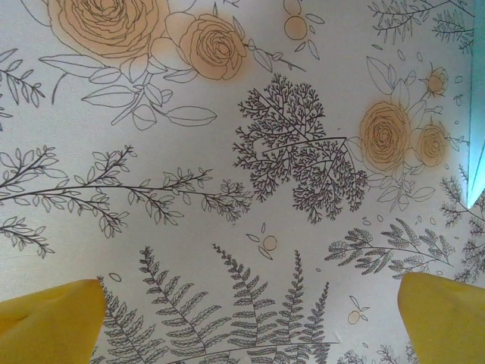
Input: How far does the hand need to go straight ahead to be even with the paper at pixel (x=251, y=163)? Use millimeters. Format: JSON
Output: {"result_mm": 55}
